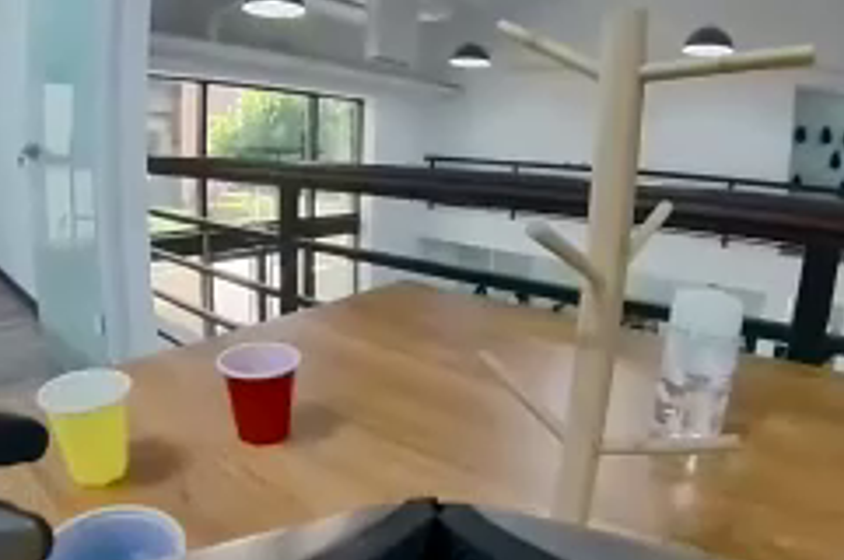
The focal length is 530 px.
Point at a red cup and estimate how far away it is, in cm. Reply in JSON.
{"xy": [264, 369], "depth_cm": 46.3}
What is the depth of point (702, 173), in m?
5.574
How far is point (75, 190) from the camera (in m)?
1.762
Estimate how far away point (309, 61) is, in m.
4.889
